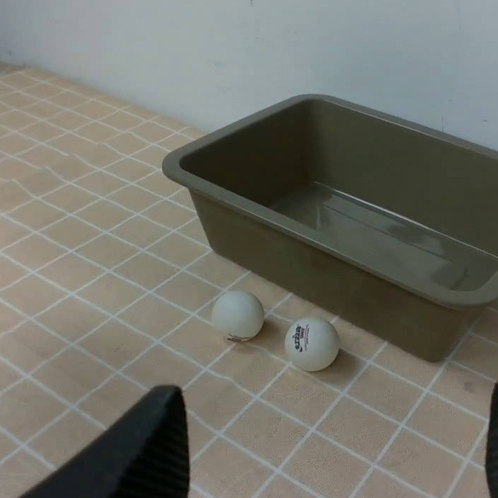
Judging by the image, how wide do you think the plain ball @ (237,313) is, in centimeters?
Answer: 3.9
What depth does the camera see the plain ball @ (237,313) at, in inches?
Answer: 18.9
